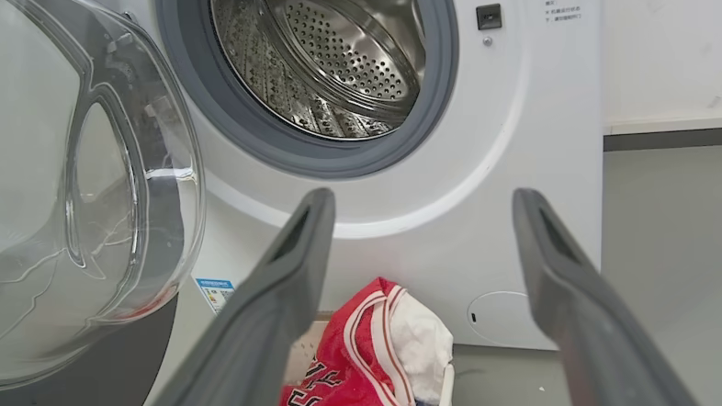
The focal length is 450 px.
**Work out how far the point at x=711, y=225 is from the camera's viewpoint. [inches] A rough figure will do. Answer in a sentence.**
The camera sees the point at x=711, y=225 at a depth of 29 inches.

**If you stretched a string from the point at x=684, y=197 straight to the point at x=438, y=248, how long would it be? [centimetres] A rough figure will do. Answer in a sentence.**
A straight line from the point at x=684, y=197 to the point at x=438, y=248 would be 60 centimetres long.

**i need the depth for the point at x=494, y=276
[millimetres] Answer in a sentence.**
The depth of the point at x=494, y=276 is 558 millimetres.

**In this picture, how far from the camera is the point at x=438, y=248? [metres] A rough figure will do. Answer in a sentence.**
Along the camera's viewing axis, the point at x=438, y=248 is 0.56 metres out.

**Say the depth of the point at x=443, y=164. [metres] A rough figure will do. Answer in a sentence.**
The depth of the point at x=443, y=164 is 0.51 metres.

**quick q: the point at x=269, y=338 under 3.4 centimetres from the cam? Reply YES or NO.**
NO

